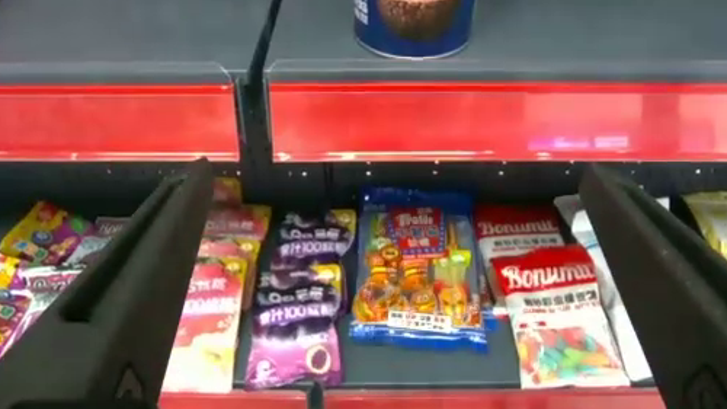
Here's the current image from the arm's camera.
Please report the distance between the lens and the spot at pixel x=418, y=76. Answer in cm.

27.1

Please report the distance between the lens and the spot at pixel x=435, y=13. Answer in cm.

25.7

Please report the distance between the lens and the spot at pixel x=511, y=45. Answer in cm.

28.0

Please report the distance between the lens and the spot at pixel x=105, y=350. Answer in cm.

7.1

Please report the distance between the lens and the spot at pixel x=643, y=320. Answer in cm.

9.9

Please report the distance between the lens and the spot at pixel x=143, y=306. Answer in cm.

8.3

